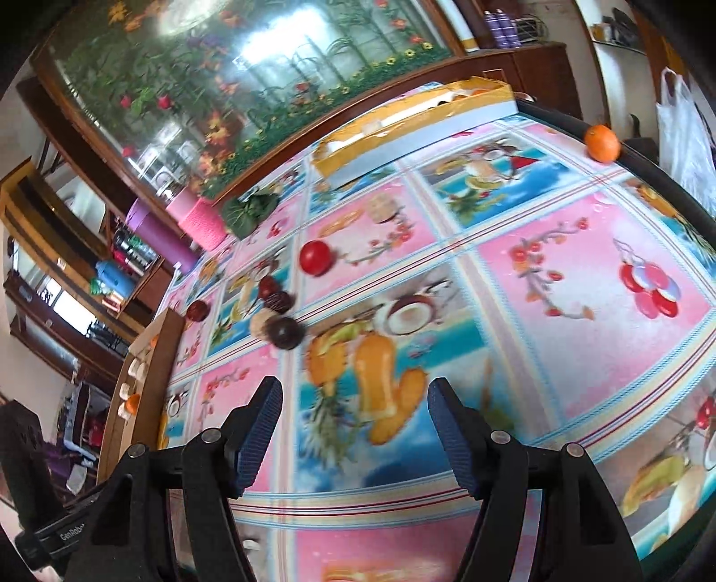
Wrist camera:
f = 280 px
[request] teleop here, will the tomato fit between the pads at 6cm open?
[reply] Yes.
